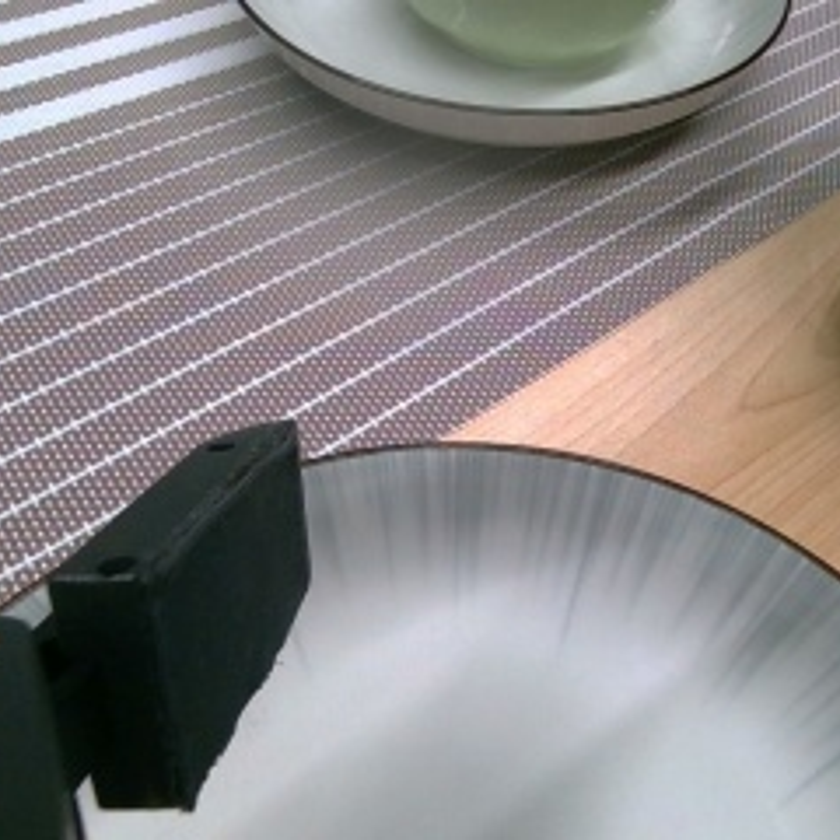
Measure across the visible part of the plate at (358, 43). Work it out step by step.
Physical span ≈ 12.2 cm
Edges: (299, 73), (743, 73)
Span in pixels = 743 − 299 = 444 px
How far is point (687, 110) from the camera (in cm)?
21.2
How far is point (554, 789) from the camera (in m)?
0.13
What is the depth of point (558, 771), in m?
0.13
